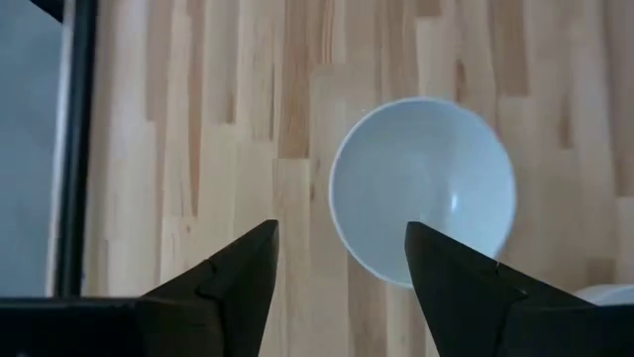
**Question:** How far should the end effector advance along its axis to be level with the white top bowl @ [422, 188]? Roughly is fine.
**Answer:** 8 inches.

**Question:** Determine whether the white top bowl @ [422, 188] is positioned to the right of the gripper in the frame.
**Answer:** Yep.

